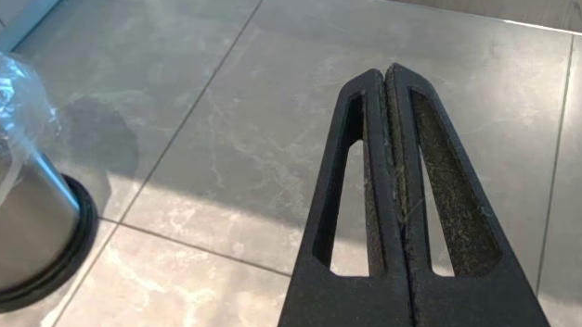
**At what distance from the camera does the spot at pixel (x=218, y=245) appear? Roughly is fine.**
Roughly 34 inches from the viewpoint.

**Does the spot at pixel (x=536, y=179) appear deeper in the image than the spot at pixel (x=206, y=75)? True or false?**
False

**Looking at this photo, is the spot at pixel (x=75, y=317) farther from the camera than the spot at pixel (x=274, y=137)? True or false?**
False

